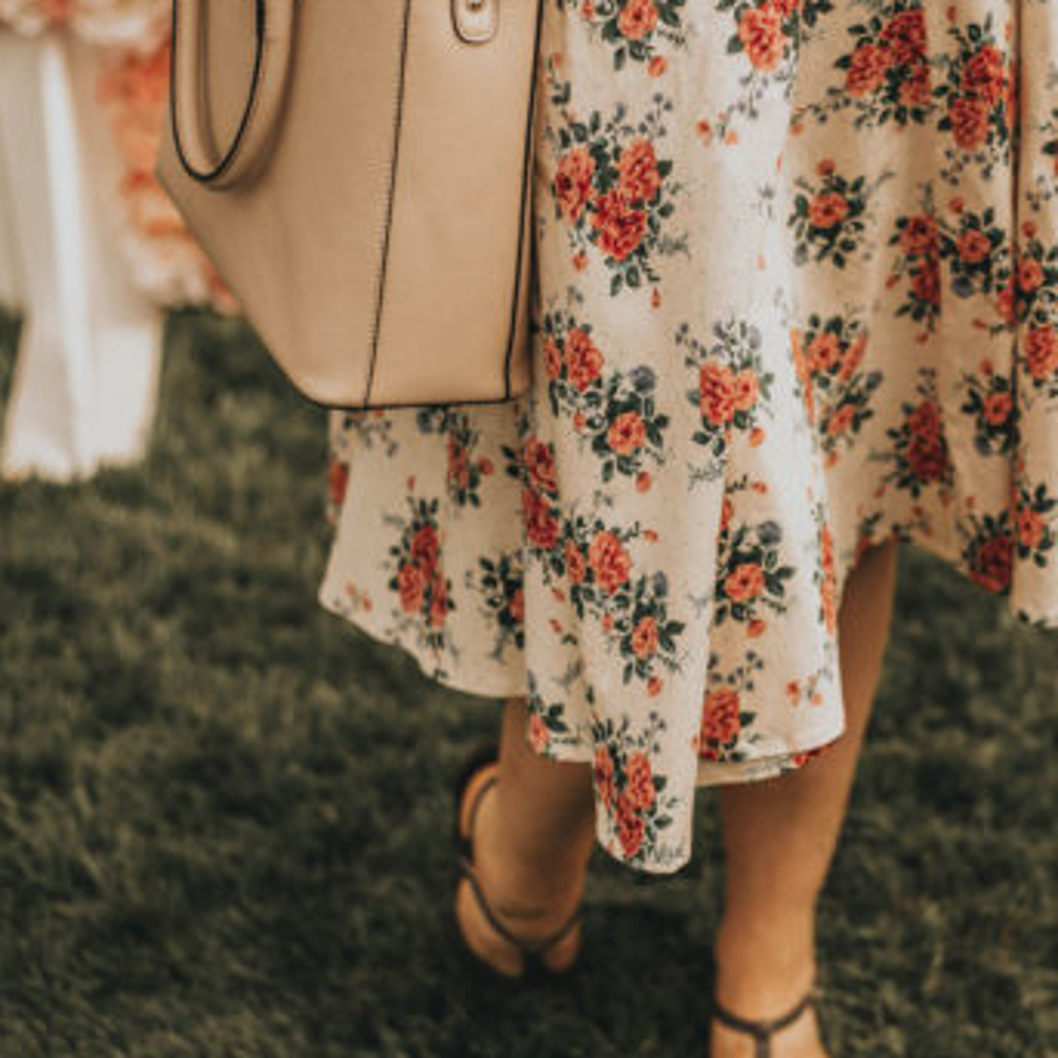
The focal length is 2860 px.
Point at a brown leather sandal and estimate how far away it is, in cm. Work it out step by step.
Location: (464, 846)
Endpoints: (461, 766), (522, 985)
Size in the image = √((522 - 461)² + (985 - 766)²) = 227 px
True size ≈ 16.0 cm
Distance from the camera = focal length × true size / size in the image = 2860 × 16.0 / 227 = 201.6 cm
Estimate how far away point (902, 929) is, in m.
2.06
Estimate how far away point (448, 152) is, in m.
1.46
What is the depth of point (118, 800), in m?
2.17
